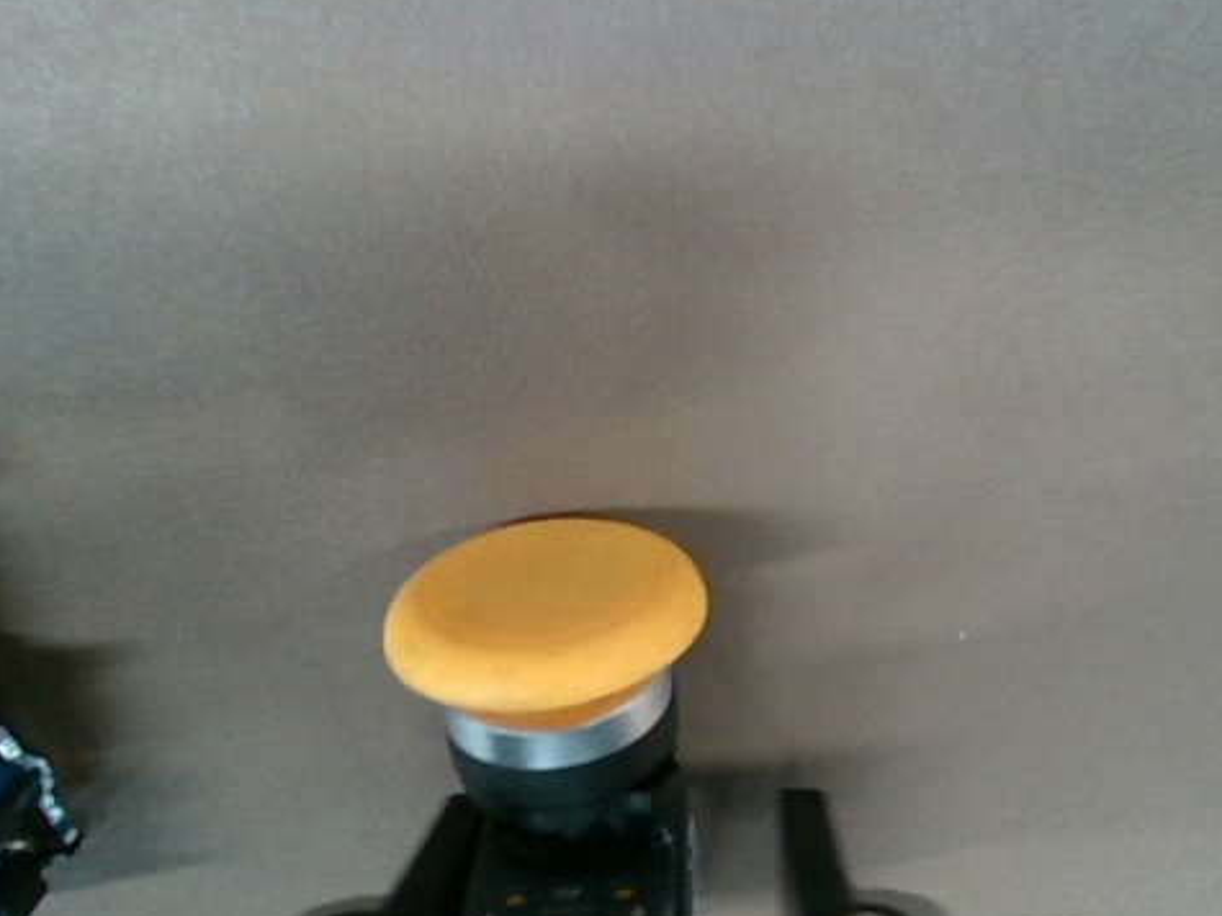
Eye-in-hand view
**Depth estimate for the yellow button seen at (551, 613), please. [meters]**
0.118

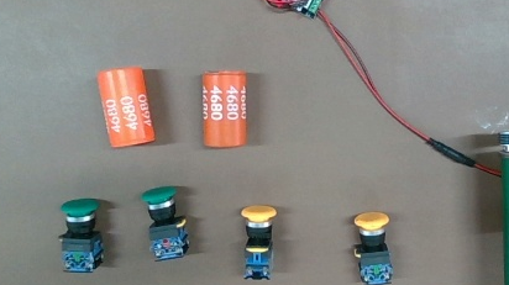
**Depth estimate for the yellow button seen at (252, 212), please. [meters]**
0.534

